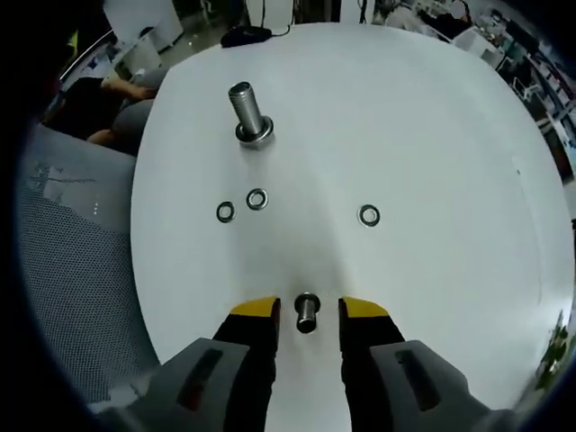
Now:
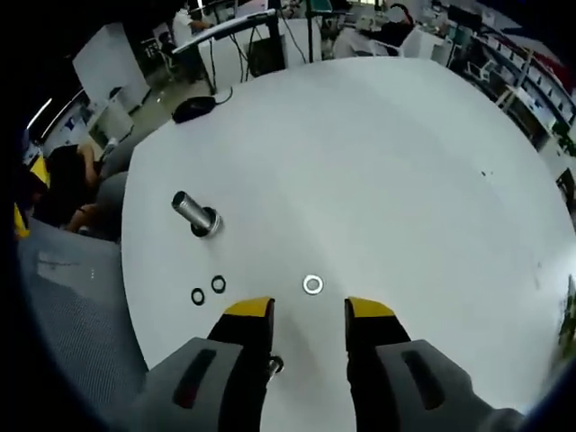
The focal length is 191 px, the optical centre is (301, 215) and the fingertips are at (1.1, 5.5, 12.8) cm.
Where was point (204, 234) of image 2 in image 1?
[249, 140]
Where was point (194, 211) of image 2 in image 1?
[250, 109]
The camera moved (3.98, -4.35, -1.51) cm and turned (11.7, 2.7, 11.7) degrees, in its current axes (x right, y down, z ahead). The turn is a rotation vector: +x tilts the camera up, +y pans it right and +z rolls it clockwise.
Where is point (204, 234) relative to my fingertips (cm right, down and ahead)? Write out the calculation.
In image 1: (249, 140)
Lens distortion: too large to triangulate
Depth by eye ~ 18.4 cm
Right of the camera ~ -10.3 cm
Down from the camera ~ 2.0 cm
From the fingertips = (right, down, depth) - fingertips = (-10.3, 2.0, 18.4) - (1.1, 5.5, 12.8) = (-11.4, -3.5, 5.6) cm
Between the fingers? no
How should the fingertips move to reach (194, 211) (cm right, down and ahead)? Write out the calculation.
In image 1: (250, 109)
Lens distortion: too large to triangulate
Depth by eye ~ 16.0 cm
Right of the camera ~ -10.0 cm
Down from the camera ~ -0.4 cm
From the fingertips = (right, down, depth) - fingertips = (-10.0, -0.4, 16.0) - (1.1, 5.5, 12.8) = (-11.1, -5.9, 3.2) cm
Between the fingers? no
